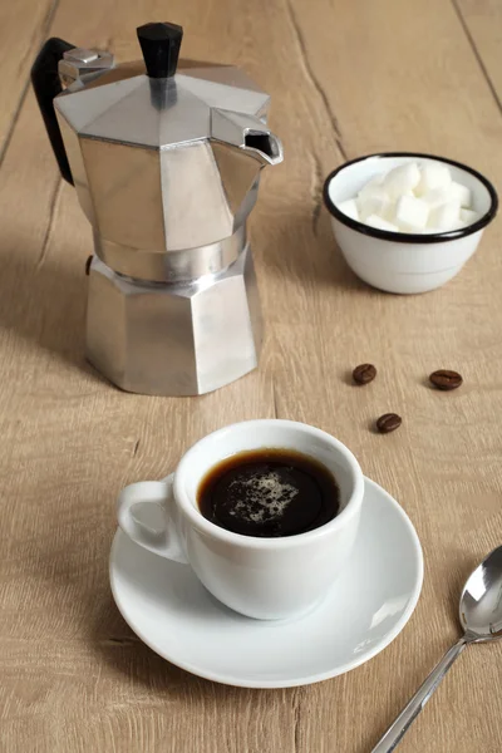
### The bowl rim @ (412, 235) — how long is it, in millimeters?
87 millimeters

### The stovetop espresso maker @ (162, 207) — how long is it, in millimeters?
163 millimeters

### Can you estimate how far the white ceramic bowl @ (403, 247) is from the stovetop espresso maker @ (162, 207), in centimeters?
15.1 centimeters

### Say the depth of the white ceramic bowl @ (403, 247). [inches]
29.4 inches

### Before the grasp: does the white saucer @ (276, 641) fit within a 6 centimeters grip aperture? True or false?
False

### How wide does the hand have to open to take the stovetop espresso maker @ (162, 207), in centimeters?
8.9 centimeters

